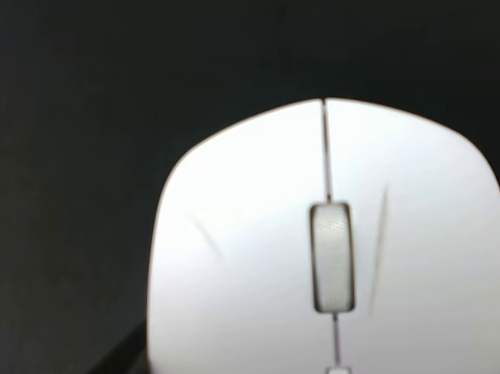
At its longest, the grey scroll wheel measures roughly 1.8 cm.
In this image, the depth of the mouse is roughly 10.1 cm.
